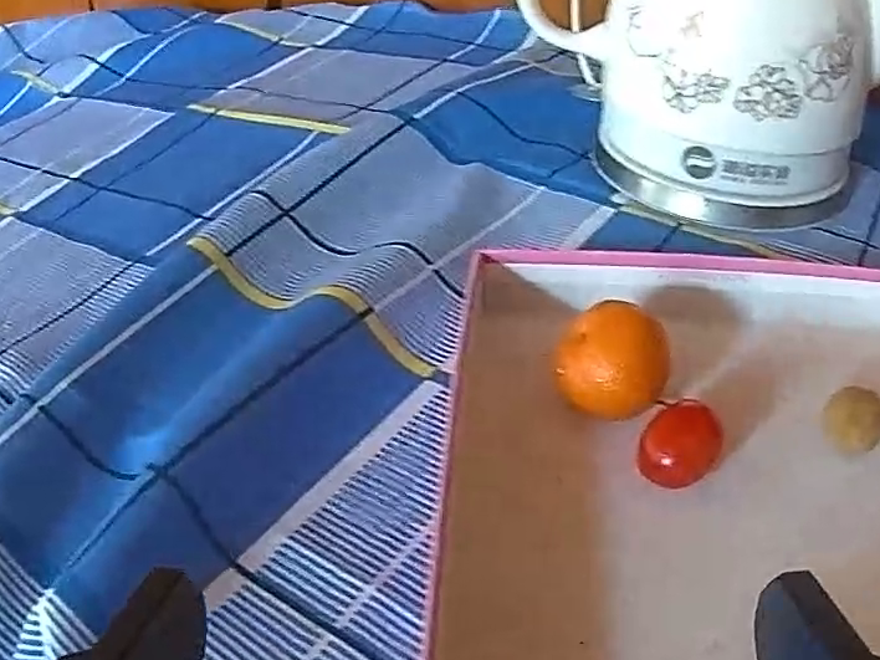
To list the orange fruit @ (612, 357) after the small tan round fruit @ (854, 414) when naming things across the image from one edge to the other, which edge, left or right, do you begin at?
right
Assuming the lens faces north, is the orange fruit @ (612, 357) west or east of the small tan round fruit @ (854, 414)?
west
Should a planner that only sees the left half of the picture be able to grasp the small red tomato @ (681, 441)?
no
